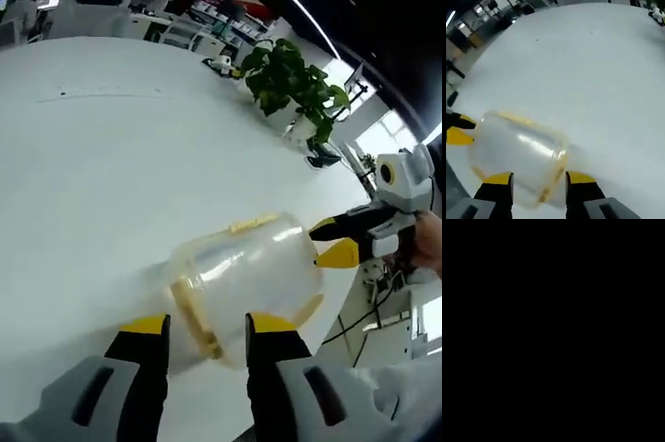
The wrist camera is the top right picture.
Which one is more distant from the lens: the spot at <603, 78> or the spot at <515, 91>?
The spot at <515, 91>.
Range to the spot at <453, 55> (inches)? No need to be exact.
128 in.
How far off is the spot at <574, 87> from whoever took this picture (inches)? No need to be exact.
10 in.
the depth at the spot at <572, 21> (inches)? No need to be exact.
17 in.
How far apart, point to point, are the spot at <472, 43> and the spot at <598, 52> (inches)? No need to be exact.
200 in.
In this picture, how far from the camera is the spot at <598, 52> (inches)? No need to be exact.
11 in.
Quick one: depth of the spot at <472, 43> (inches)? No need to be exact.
129 in.
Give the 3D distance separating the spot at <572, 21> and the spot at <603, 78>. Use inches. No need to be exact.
16 in.
